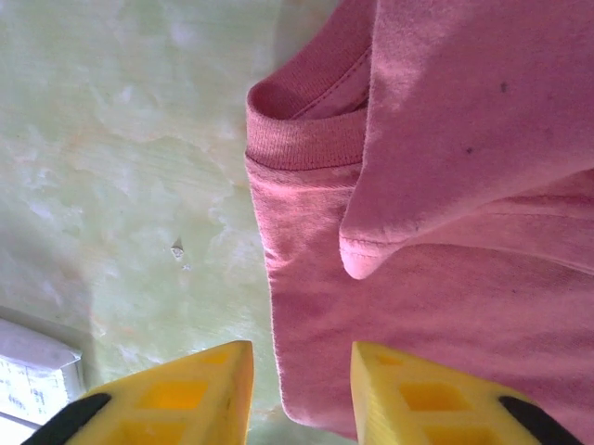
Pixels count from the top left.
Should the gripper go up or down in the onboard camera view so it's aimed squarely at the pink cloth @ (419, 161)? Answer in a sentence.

Head up to aim at the pink cloth.

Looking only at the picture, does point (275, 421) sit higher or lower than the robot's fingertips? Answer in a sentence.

Point (275, 421) is lower in the picture.

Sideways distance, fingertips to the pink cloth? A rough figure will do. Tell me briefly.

From here, 4 cm to the right.

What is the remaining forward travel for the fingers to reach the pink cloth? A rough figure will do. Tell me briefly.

4 cm from the fingertips.

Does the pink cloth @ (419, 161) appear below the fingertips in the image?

No.

